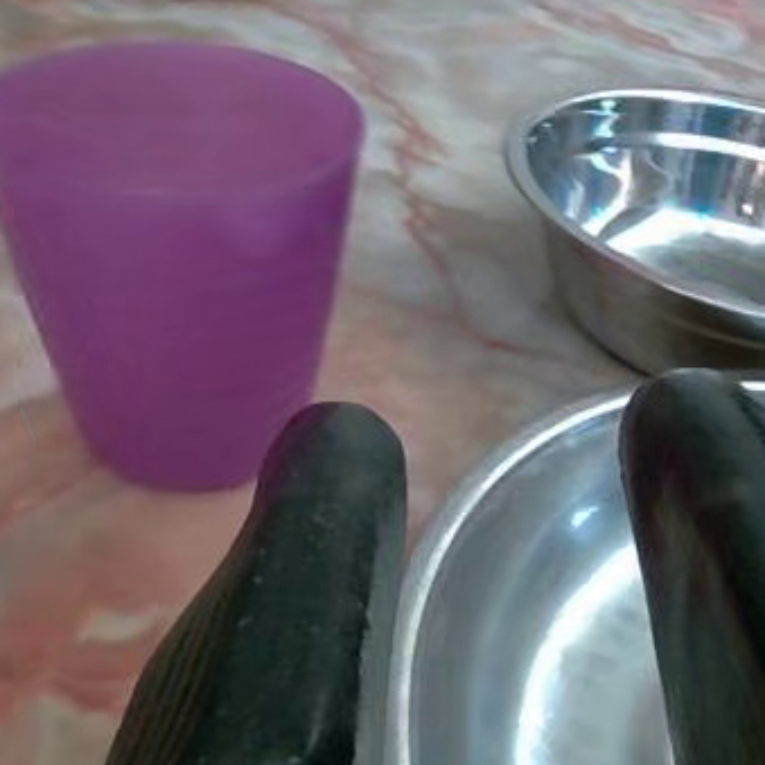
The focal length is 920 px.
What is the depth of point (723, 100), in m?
0.309
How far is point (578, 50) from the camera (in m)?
0.496
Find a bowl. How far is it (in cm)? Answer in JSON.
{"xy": [730, 233], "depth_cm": 31.9}
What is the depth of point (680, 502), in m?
0.083
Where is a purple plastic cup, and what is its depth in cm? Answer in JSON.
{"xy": [204, 269], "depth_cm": 16.4}
